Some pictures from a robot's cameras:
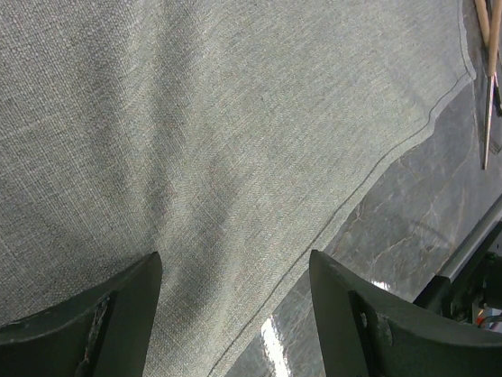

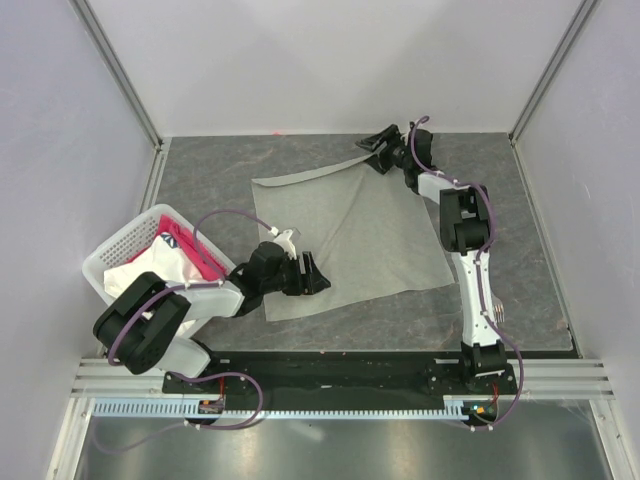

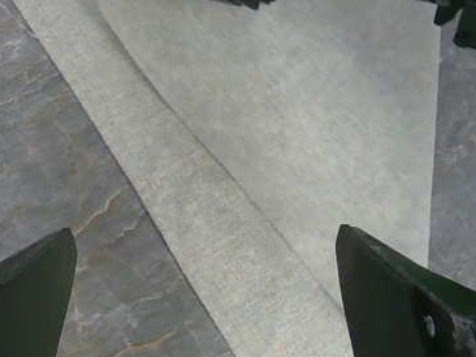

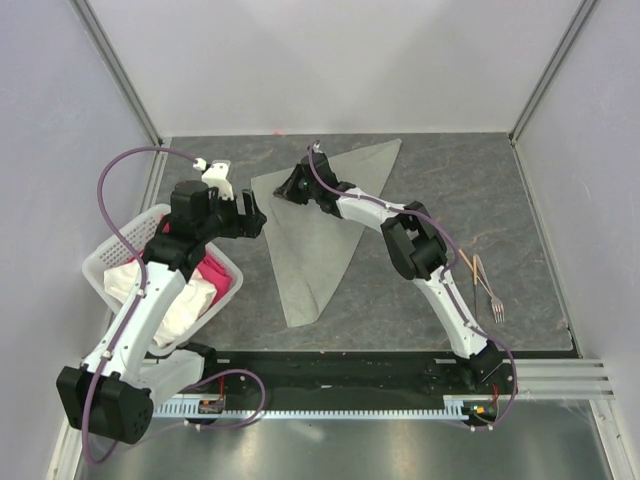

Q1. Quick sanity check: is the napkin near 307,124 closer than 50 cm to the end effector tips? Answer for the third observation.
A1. yep

